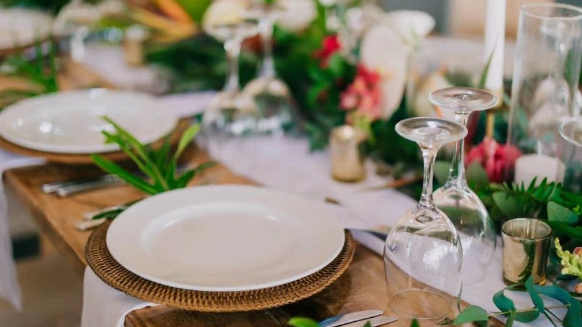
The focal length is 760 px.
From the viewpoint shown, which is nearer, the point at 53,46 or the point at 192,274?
the point at 192,274

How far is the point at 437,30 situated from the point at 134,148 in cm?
180

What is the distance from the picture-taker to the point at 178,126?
1429 millimetres

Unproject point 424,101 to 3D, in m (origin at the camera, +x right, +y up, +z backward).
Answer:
(0.22, 0.10, -1.26)

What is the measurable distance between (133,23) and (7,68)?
1.11ft

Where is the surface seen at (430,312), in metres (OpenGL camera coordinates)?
(0.16, -0.17, -0.87)

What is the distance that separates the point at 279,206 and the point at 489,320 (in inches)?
13.2

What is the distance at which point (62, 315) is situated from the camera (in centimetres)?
210

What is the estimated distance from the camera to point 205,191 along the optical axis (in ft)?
3.66

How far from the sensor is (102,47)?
219 cm

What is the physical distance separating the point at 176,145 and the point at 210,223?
37cm

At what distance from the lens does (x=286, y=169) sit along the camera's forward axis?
4.42 ft

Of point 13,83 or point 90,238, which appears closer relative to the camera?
point 90,238

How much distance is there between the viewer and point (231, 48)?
1337 millimetres

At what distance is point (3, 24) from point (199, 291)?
1649 mm

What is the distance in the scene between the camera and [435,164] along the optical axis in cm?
107

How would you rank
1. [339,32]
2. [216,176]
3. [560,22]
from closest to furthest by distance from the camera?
1. [560,22]
2. [216,176]
3. [339,32]

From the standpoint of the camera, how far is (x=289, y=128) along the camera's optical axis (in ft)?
4.98

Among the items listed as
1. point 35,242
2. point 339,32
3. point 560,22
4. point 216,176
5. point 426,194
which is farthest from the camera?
point 35,242

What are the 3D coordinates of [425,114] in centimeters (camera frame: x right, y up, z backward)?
(22, 8, -126)

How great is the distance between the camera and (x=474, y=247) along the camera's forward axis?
90 centimetres

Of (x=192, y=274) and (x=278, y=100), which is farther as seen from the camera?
(x=278, y=100)

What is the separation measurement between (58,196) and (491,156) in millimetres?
673
